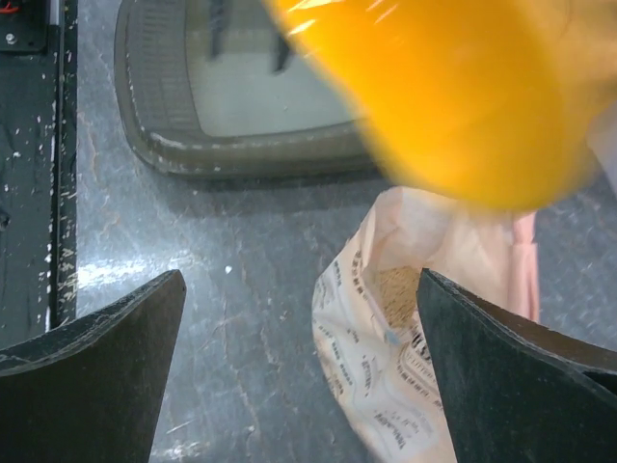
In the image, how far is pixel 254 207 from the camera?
0.478 m

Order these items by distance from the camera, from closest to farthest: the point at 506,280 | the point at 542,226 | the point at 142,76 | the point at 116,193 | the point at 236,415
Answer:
the point at 506,280
the point at 236,415
the point at 142,76
the point at 116,193
the point at 542,226

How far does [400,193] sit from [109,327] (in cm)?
21.1

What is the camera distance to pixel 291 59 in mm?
568

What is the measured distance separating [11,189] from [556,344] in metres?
0.508

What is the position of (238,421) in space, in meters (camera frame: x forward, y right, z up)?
(0.392, -0.066, -0.180)

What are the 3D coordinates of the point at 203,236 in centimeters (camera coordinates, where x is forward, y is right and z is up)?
(45.4, -11.4, -0.6)

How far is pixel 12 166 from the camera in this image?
1.450ft

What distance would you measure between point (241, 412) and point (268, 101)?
367 mm

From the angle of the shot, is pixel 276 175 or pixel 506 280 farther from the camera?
pixel 276 175

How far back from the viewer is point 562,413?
67mm

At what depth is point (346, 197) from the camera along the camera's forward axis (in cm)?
50.5

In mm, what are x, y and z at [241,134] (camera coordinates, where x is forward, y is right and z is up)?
(509, -82, 119)

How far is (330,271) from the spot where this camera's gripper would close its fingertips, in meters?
0.180

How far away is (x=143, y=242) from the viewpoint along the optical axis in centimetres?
43.9

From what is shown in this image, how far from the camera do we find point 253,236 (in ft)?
1.524

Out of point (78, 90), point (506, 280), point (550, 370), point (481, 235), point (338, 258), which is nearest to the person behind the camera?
point (550, 370)

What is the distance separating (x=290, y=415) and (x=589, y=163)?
0.547 meters

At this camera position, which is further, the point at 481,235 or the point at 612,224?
the point at 612,224

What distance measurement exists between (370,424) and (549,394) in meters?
0.281

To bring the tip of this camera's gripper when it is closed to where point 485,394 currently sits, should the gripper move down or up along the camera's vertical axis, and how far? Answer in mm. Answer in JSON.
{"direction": "down", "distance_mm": 19}

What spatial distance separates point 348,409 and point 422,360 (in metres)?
0.112

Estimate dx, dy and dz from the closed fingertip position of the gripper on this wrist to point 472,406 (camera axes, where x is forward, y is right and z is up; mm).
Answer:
(-47, 44, -25)

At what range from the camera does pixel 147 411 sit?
115 mm

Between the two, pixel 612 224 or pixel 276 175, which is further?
pixel 612 224

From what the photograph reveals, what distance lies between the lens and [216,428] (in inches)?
15.19

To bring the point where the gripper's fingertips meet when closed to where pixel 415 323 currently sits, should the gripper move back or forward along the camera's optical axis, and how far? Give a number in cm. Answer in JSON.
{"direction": "forward", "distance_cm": 11.9}
